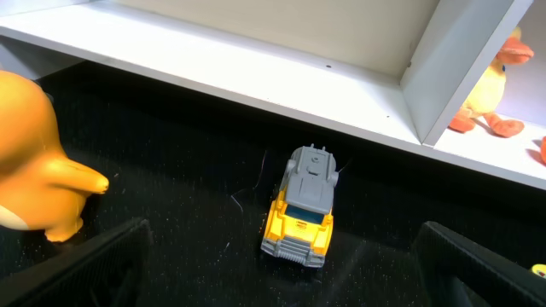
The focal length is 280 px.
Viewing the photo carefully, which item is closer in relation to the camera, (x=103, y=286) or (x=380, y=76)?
(x=103, y=286)

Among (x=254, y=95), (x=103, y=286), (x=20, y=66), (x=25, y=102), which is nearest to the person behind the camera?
(x=103, y=286)

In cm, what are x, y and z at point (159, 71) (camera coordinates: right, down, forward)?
(-12.1, -9.3, 31.0)

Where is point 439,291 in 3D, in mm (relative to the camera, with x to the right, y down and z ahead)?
(50, 40, 80)

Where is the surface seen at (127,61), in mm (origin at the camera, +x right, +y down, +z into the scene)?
(-158, -105, 312)

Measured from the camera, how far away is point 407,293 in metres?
0.253

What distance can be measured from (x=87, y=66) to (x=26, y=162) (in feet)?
1.244

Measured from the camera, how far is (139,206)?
0.897ft

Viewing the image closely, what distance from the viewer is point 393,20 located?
0.395 meters

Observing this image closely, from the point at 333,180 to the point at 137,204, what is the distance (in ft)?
0.631

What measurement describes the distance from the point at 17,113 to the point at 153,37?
0.259 metres

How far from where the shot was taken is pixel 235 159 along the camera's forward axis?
0.356 meters

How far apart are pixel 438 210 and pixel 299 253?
22.4 cm

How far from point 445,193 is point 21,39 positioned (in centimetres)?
57.6

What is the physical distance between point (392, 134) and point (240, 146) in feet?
0.626

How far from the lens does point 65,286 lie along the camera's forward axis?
0.201 ft

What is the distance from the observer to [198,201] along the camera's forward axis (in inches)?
11.49

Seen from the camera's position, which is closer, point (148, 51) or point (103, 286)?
point (103, 286)

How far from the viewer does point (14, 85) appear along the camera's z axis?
0.559 feet

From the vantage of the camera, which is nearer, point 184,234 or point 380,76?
point 184,234

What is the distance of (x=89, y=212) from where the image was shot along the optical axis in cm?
25.7

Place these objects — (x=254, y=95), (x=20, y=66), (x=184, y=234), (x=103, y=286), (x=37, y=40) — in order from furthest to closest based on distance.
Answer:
(x=20, y=66), (x=37, y=40), (x=254, y=95), (x=184, y=234), (x=103, y=286)

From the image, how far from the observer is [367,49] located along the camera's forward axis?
0.425 metres
